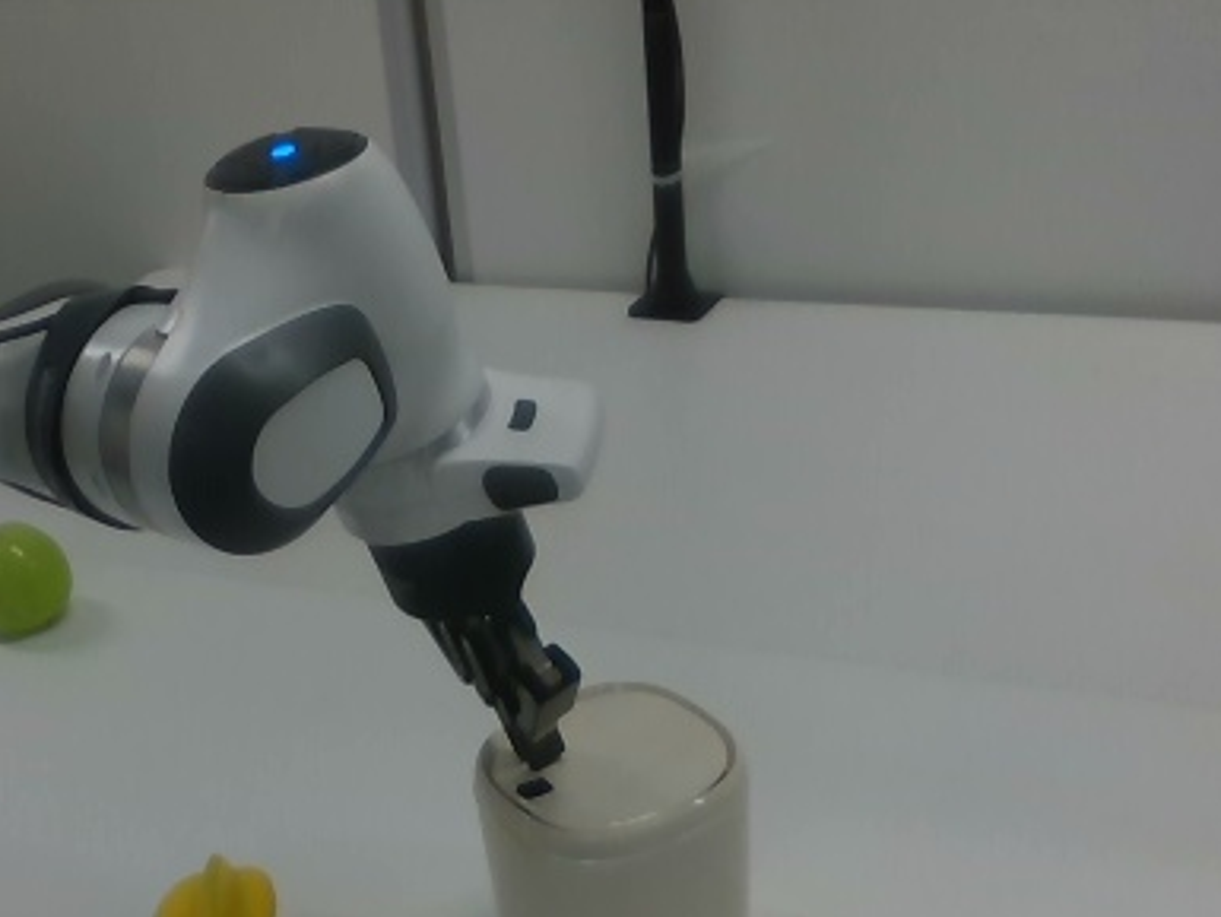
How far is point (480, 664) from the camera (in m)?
0.94
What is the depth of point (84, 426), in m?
0.78
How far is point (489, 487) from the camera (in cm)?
84.8
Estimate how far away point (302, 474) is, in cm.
77.0
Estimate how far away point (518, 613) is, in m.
0.91
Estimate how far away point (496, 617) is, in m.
0.91
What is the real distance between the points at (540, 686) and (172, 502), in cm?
22.6
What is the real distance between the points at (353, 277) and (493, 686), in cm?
24.5
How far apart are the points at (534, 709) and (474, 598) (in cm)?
6.5
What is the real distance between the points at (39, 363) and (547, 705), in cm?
28.9
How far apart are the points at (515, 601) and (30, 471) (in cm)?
23.4
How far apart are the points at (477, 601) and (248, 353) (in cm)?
19.5
